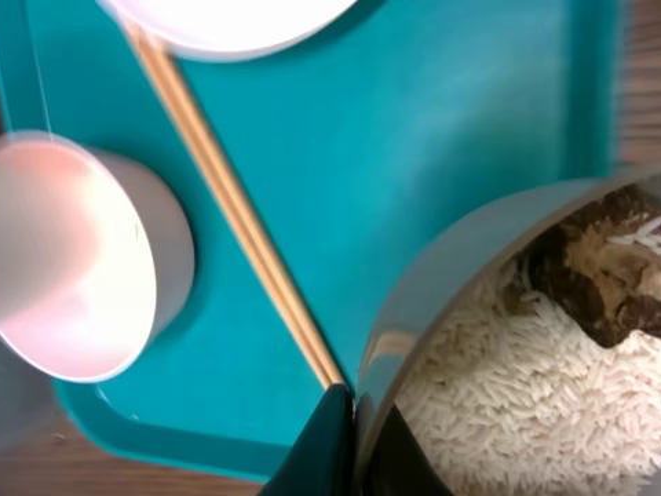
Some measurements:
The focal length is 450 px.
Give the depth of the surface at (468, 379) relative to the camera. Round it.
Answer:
roughly 11 centimetres
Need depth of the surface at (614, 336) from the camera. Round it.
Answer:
roughly 10 centimetres
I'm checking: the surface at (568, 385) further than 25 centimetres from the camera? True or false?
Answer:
false
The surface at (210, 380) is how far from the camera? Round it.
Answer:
roughly 26 centimetres
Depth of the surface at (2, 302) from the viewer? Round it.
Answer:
roughly 18 centimetres
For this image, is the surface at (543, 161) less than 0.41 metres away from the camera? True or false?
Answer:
true
